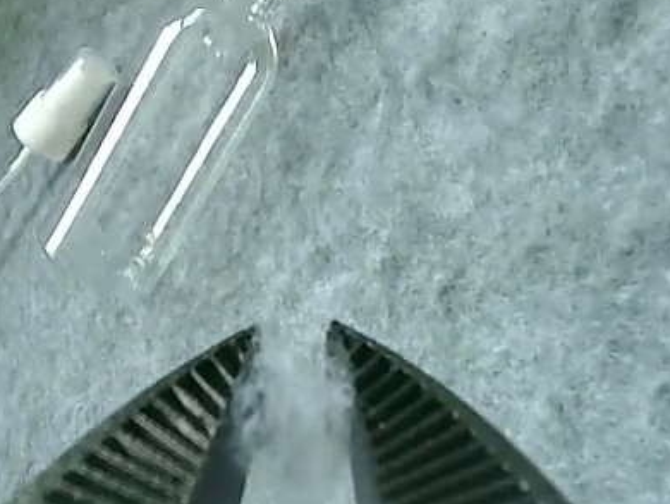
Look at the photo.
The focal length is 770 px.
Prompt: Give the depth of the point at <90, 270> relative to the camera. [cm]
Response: 28 cm

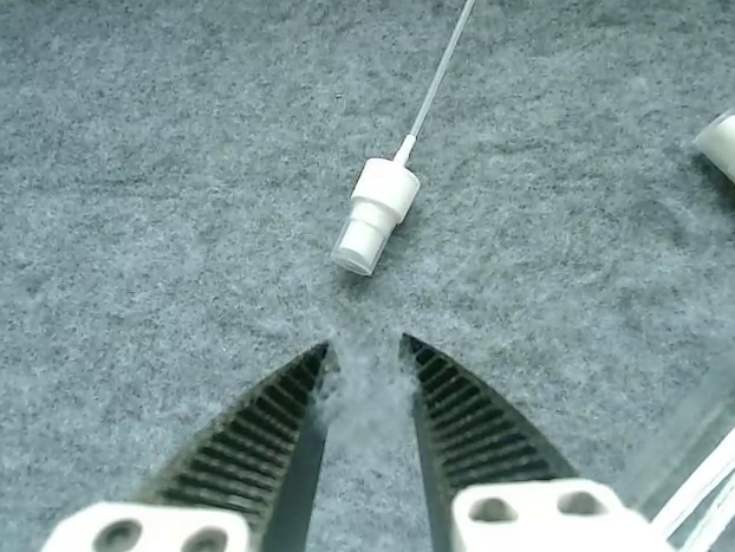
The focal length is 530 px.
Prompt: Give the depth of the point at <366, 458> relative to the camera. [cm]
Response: 19 cm

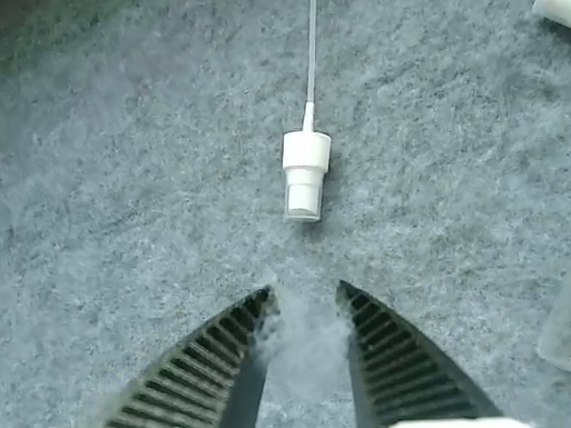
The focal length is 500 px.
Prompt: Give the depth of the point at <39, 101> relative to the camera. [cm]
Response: 34 cm

